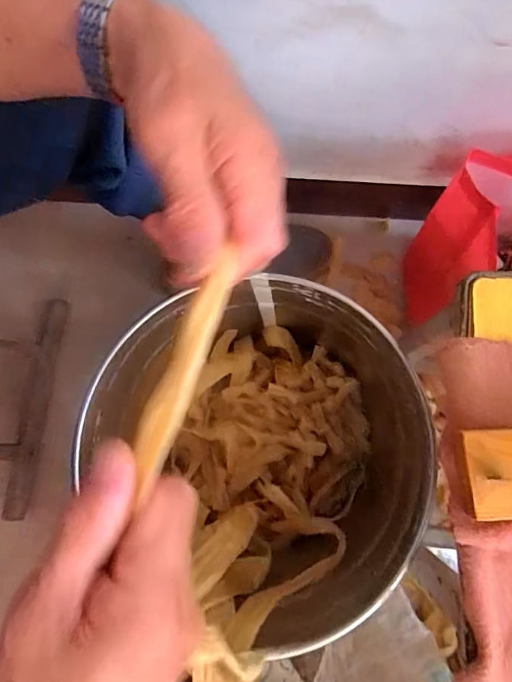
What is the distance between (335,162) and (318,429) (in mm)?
357

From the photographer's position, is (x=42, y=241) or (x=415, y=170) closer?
(x=415, y=170)

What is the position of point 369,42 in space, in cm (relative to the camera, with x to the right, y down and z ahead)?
(10.9, -28.9, 40.8)

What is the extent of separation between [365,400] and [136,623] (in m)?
0.513

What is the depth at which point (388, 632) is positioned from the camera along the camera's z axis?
0.584m

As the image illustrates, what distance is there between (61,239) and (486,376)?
696 millimetres

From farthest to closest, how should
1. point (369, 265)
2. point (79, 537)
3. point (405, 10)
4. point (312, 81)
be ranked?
point (369, 265) → point (312, 81) → point (405, 10) → point (79, 537)

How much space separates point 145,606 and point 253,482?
427 millimetres

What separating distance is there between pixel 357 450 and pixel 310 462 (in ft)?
0.206

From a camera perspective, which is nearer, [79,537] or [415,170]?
[79,537]

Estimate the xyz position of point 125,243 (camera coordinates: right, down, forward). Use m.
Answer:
(-0.213, -0.167, 0.769)

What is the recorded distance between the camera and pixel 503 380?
11.26 inches

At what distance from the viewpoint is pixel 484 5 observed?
341 mm

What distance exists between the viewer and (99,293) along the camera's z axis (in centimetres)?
80.9

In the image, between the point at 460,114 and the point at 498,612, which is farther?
the point at 460,114

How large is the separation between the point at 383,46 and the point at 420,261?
335 millimetres

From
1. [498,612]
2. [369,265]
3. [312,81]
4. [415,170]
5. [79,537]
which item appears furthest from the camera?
[369,265]

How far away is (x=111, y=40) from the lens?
0.224 metres

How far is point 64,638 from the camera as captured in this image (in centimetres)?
18.1

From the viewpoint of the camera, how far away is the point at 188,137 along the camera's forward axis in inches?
7.42

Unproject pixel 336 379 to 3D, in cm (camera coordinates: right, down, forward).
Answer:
(10.8, 4.6, 62.5)

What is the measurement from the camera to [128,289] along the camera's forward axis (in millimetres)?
804

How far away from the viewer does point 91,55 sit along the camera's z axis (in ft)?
0.758
